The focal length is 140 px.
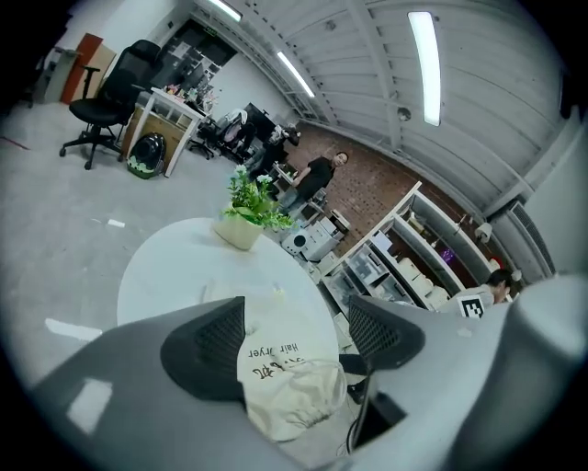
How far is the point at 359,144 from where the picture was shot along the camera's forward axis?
8.893 ft

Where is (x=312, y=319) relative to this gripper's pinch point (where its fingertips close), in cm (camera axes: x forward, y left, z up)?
(21.1, -3.5, -16.7)

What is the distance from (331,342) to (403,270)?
1592 mm

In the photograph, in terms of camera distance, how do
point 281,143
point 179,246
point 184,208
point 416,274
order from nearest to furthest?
1. point 179,246
2. point 184,208
3. point 416,274
4. point 281,143

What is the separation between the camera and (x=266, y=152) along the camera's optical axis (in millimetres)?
2017

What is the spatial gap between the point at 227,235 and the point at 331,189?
2857mm

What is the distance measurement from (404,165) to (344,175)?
1214mm

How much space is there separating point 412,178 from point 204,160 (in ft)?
12.543

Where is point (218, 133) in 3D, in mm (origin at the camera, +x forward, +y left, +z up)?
(2092, 1463, 1878)

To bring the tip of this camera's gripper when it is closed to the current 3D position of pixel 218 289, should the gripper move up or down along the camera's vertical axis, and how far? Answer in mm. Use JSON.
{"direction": "down", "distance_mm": 43}

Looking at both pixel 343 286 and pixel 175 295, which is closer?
pixel 175 295

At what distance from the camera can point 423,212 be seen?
62.79 inches

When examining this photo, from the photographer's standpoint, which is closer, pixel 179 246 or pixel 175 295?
pixel 175 295

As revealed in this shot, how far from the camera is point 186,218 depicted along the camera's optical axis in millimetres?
1045

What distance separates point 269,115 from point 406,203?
14.680 feet

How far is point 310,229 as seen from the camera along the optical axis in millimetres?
2282

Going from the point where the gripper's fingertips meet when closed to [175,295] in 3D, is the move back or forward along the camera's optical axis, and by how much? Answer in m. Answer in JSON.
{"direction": "forward", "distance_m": 0.041}

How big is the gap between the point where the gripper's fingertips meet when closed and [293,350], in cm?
19.3

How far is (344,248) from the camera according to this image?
95.40 inches

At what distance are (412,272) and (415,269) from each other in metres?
0.062

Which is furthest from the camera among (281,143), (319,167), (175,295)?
(281,143)

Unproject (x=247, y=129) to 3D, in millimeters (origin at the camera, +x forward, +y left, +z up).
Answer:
(3099, 1289, 2783)

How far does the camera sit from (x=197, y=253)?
232mm

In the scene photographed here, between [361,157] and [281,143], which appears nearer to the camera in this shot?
[281,143]

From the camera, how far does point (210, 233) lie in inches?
11.72

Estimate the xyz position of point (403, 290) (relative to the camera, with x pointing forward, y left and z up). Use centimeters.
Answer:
(121.0, -115.4, -60.9)

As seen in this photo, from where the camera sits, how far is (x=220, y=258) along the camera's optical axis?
0.871 feet
